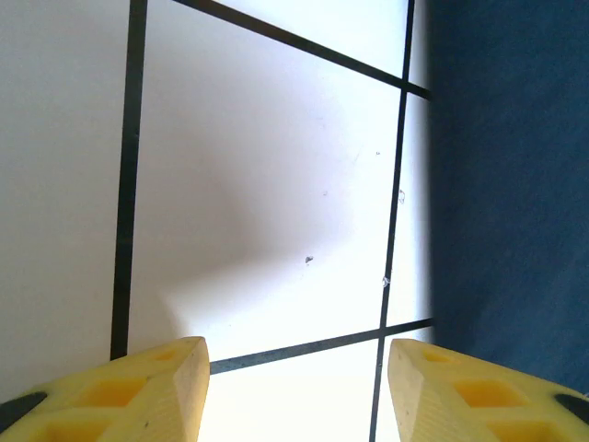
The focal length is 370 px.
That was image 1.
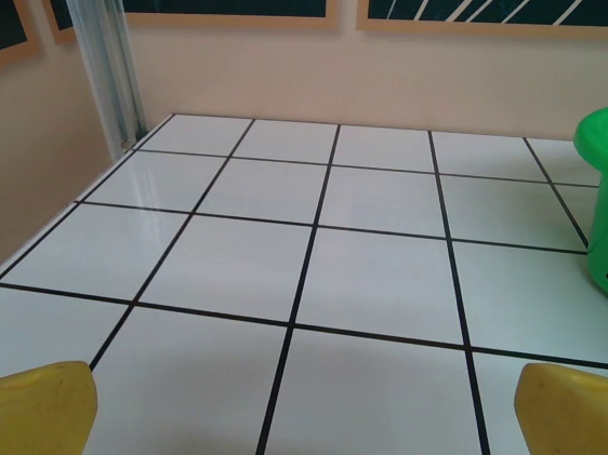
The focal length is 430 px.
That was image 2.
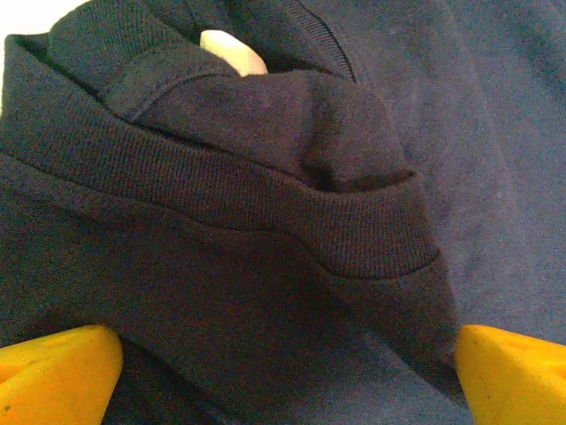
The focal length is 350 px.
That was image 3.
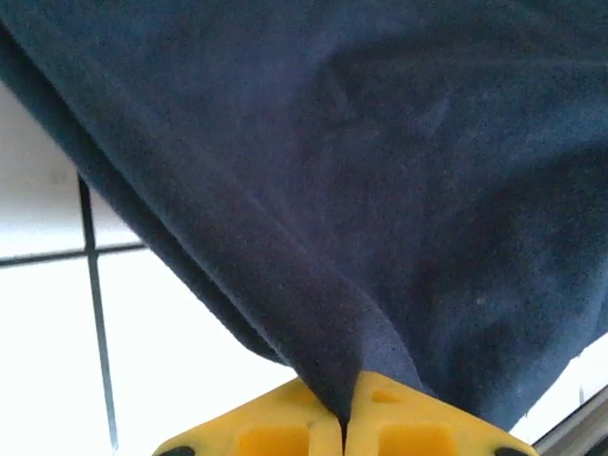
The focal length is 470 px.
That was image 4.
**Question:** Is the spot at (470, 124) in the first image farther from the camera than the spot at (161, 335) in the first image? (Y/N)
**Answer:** Y

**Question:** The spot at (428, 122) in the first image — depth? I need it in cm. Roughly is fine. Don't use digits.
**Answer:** sixteen centimetres

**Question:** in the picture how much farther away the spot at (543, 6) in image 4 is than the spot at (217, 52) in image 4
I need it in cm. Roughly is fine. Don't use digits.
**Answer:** eight centimetres

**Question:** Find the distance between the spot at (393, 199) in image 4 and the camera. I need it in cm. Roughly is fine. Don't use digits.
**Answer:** twenty-two centimetres

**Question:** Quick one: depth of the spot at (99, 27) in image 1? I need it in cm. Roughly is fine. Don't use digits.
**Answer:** eight centimetres

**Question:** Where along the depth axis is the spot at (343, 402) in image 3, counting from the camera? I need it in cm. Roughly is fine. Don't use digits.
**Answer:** eleven centimetres

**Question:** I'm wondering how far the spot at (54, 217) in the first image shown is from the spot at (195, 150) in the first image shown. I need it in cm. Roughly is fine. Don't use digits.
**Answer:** four centimetres

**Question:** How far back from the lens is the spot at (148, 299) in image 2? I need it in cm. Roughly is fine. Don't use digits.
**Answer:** twenty-seven centimetres

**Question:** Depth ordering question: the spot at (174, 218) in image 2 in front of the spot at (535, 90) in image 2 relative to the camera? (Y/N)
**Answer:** Y

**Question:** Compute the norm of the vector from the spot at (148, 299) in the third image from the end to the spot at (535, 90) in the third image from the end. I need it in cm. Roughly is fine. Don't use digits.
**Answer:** forty-two centimetres

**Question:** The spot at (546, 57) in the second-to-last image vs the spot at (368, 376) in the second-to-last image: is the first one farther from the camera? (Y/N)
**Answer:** Y

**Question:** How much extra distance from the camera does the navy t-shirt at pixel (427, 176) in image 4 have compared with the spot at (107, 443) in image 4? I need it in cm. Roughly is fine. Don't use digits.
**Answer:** four centimetres

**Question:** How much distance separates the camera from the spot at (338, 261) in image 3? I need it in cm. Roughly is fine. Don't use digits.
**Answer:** ten centimetres

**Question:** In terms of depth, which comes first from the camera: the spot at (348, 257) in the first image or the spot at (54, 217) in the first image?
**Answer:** the spot at (54, 217) in the first image

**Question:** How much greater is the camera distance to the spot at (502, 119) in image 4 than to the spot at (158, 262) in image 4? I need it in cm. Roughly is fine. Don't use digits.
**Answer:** three centimetres

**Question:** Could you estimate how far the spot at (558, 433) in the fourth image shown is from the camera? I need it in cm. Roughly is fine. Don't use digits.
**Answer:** forty centimetres

